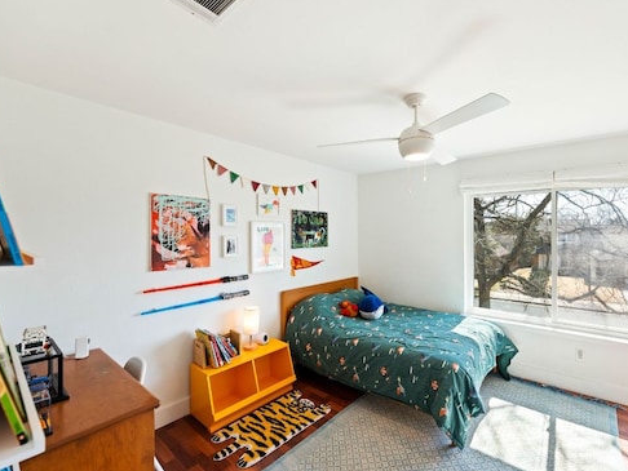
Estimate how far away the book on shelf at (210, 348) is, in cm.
243.9
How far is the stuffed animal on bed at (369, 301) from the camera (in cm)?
333.4
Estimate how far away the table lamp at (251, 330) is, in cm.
274.8
